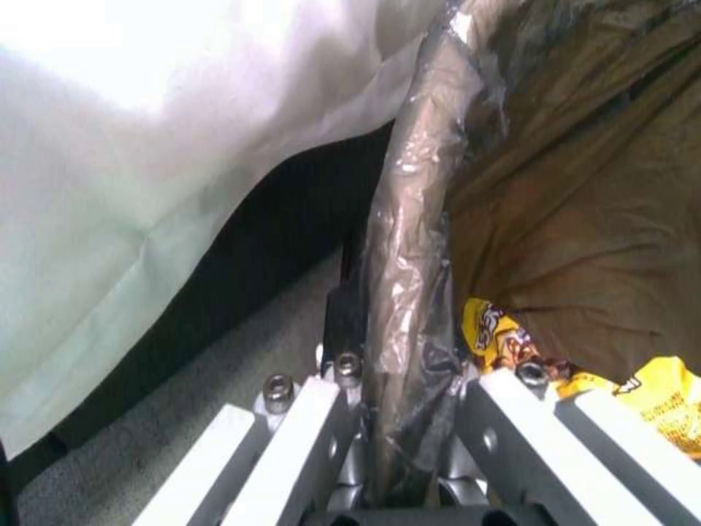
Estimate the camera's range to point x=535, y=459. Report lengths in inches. 2.8 in
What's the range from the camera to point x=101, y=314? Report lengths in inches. 4.0 in
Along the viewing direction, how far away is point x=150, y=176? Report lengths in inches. 3.6 in
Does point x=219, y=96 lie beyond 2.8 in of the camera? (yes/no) yes
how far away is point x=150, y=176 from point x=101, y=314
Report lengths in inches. 1.4 in
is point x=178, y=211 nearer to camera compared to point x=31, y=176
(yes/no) no
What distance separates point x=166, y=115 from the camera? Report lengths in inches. 3.5 in
